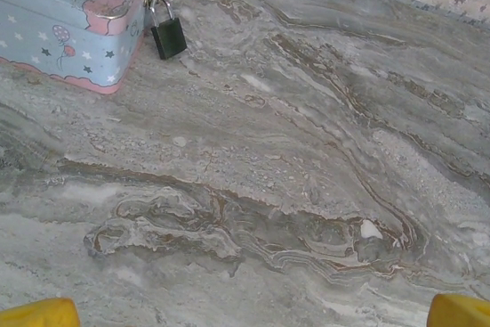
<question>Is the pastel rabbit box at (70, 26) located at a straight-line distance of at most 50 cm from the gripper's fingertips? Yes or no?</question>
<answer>Yes.</answer>
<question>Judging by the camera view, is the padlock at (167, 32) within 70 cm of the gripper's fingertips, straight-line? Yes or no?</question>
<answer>Yes.</answer>
